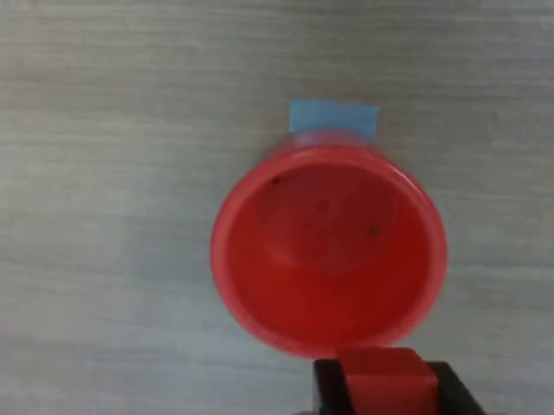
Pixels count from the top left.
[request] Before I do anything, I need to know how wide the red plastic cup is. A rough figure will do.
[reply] 9cm
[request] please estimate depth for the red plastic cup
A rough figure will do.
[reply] 28cm
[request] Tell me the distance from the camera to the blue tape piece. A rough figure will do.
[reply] 27cm
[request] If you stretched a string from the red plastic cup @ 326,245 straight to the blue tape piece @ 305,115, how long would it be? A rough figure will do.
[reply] 7cm
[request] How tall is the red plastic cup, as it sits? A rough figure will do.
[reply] 8cm
